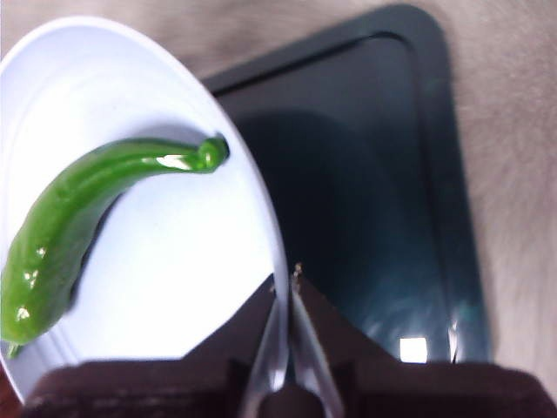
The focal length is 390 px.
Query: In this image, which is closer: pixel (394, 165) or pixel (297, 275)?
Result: Pixel (297, 275) is closest.
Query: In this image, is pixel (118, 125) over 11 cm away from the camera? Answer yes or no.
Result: yes
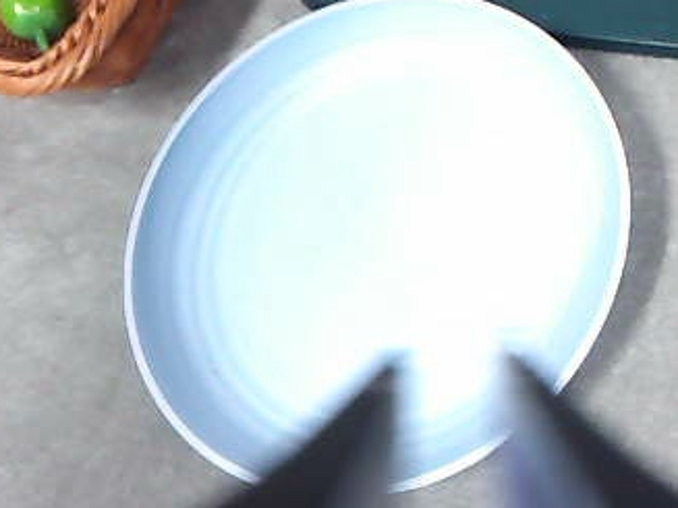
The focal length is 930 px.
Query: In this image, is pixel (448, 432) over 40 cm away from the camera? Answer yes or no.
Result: no
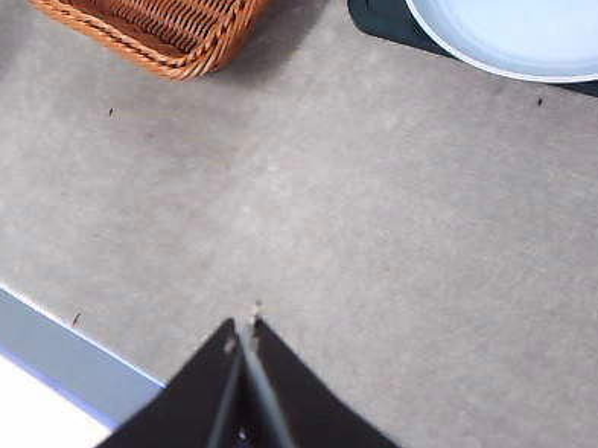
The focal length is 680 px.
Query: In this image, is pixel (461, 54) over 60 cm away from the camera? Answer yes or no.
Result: no
